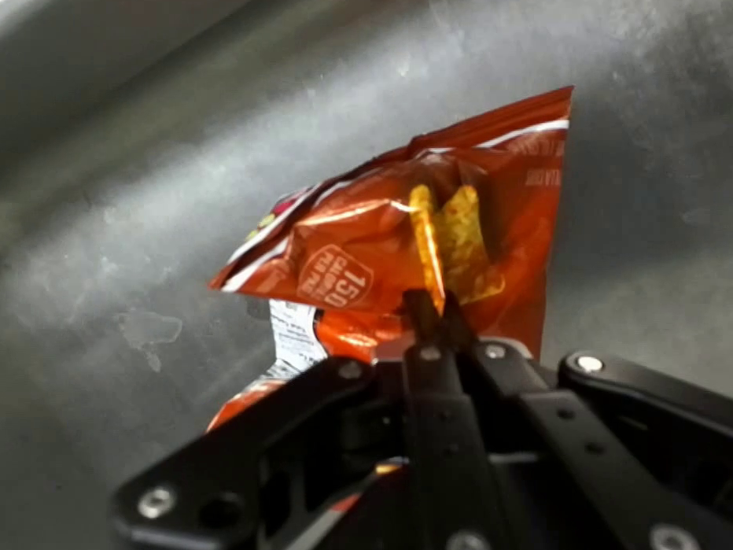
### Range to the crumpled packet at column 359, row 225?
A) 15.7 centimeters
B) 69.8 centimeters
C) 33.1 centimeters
A) 15.7 centimeters

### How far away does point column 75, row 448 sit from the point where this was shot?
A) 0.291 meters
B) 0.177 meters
A) 0.291 meters

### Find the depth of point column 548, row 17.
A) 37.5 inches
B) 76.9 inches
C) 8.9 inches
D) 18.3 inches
C) 8.9 inches

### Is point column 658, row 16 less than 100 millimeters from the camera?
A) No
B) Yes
A) No

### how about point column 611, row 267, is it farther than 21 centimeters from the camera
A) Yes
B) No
A) Yes

